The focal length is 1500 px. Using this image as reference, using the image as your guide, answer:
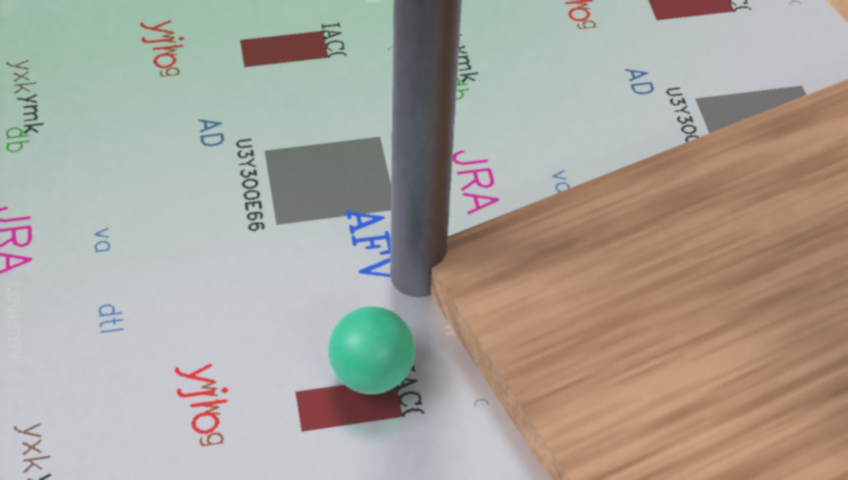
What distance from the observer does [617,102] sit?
1.974ft

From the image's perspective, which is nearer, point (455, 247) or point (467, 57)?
point (455, 247)

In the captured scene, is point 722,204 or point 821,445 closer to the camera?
point 821,445

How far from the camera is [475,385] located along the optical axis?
51.6 centimetres

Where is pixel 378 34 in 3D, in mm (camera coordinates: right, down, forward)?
(-19, -85, 623)

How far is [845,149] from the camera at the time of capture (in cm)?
56.7

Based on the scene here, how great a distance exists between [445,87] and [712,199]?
139 mm

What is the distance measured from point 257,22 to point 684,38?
0.585 feet

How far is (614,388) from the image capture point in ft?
1.633

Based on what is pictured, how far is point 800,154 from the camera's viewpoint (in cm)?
56.5

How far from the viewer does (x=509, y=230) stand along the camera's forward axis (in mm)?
539

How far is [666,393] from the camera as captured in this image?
0.497 meters

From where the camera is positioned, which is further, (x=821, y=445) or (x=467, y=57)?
(x=467, y=57)

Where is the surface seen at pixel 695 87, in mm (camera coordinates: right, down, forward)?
(110, -62, 608)

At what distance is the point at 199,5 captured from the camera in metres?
0.631

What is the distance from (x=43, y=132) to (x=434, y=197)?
0.582ft

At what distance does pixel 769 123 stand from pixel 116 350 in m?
0.259
